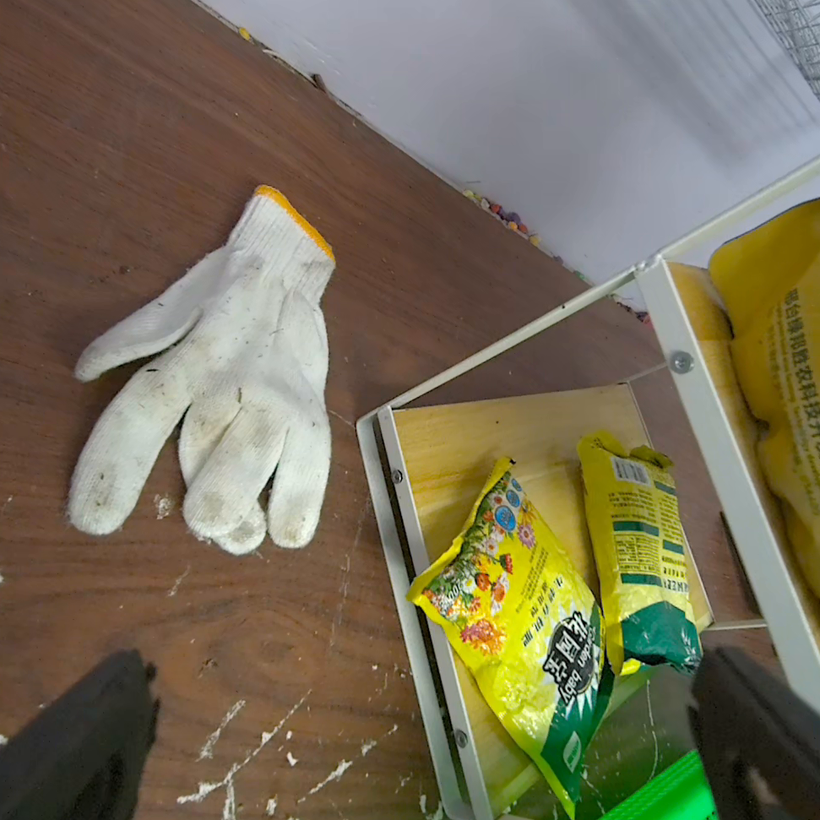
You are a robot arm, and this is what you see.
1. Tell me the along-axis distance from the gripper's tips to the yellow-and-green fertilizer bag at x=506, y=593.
I'd say 5.9 in.
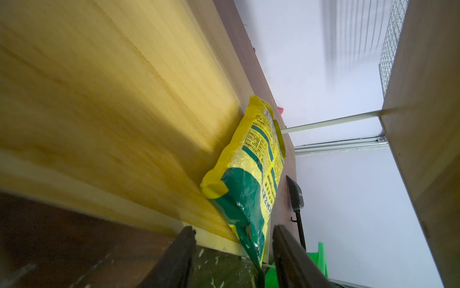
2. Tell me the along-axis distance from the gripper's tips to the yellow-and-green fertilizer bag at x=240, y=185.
I'd say 1.8 in.
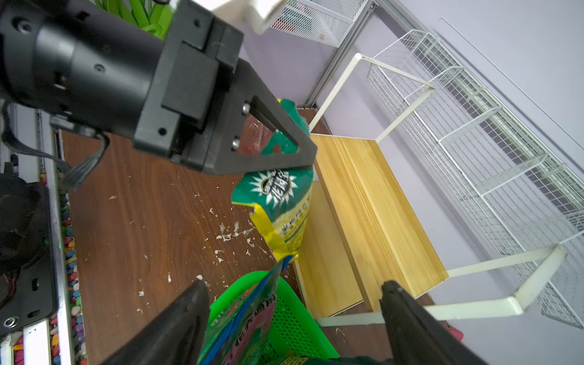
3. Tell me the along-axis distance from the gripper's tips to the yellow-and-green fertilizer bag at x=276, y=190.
I'd say 2.4 in.
